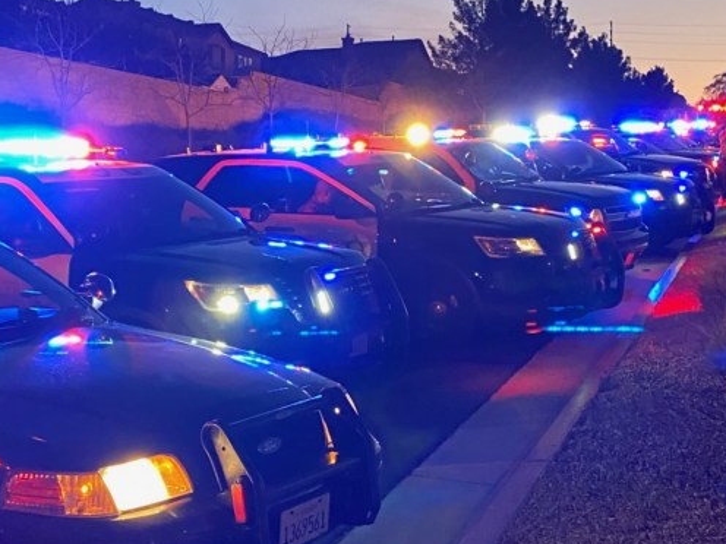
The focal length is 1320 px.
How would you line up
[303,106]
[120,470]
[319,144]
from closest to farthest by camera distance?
1. [120,470]
2. [319,144]
3. [303,106]

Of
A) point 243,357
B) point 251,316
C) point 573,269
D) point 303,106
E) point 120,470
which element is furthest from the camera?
point 303,106

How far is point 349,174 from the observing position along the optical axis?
11.5 meters

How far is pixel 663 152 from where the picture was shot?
2613 centimetres

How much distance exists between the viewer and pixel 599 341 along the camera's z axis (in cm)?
1100

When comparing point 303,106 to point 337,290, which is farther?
point 303,106

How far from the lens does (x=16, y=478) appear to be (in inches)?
170

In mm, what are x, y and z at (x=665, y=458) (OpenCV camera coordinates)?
(1516, 937, 6656)

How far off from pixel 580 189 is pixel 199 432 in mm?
10882

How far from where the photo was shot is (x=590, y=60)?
65.1m

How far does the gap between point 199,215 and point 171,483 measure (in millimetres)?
5153

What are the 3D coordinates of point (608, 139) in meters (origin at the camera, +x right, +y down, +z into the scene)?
(4.44, -2.40, 24.02)

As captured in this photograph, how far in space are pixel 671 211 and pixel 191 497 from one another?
14148 millimetres

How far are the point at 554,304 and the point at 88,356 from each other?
6144 millimetres

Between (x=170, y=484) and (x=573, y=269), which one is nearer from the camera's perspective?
(x=170, y=484)

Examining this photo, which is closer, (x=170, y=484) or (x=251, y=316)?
(x=170, y=484)

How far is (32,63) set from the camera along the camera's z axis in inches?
1310

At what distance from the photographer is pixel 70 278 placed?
8.39 meters

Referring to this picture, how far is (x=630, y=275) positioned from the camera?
15.2 meters

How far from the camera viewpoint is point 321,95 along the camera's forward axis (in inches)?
1867

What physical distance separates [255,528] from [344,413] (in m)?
0.84

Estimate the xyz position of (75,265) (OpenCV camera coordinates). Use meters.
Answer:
(-1.85, -0.04, 8.40)

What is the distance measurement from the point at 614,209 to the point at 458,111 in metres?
44.2
